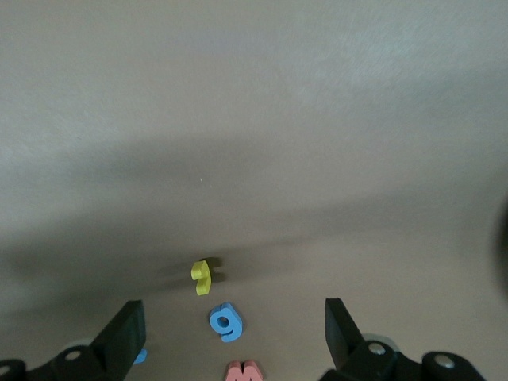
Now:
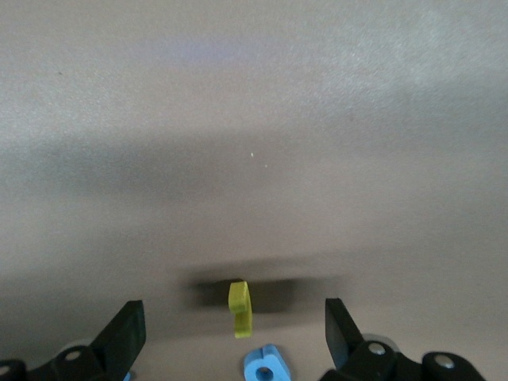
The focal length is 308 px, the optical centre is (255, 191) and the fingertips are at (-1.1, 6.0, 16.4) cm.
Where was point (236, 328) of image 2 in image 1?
[198, 289]
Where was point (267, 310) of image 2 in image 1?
[221, 276]
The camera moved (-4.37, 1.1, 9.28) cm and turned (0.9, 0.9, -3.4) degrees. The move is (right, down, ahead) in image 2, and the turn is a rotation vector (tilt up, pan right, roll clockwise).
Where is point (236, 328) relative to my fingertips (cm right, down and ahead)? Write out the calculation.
Match in image 1: (198, 289)
Lens distortion: small
With the camera's turn undone = (198, 289) rotated by (-0.9, -0.9, 3.4) degrees = (187, 291)
Parallax in x = 187 - 236 = -49 px
Pixels from centre = 187 - 255 = -68 px
Depth = (focal length * move right - pixels from centre * move ahead) / parallax = (308 * (-4.37) - (-68) * 9.28) / (-49) = (-1345.96 - (-631.04)) / (-49) = -714.92 / (-49) = 14.6 cm
Right of the camera = (x - centre x) * depth / focal length = (236 - 255) * 14.6 / 308 = -0.9 cm
Down from the camera = (y - centre y) * depth / focal length = (328 - 191) * 14.6 / 308 = 6.5 cm
From the fingertips = (right, down, depth) - fingertips = (-0.9, 6.5, 14.6) - (-1.1, 6.0, 16.4) = (0.2, 0.5, -1.8) cm
Between the fingers? yes
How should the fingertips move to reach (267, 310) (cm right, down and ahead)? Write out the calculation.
Match in image 1: (221, 276)
Lens distortion: small
With the camera's turn undone = (221, 276) rotated by (-0.9, -0.9, 3.4) degrees = (211, 279)
Parallax in x = 211 - 267 = -56 px
Pixels from centre = 211 - 255 = -44 px
Depth = (focal length * move right - pixels from centre * move ahead) / parallax = (308 * (-4.37) - (-44) * 9.28) / (-56) = (-1345.96 - (-408.32)) / (-56) = -937.64 / (-56) = 16.7 cm
Right of the camera = (x - centre x) * depth / focal length = (267 - 255) * 16.7 / 308 = 0.7 cm
Down from the camera = (y - centre y) * depth / focal length = (310 - 191) * 16.7 / 308 = 6.5 cm
From the fingertips = (right, down, depth) - fingertips = (0.7, 6.5, 16.7) - (-1.1, 6.0, 16.4) = (1.8, 0.5, 0.3) cm
Between the fingers? yes
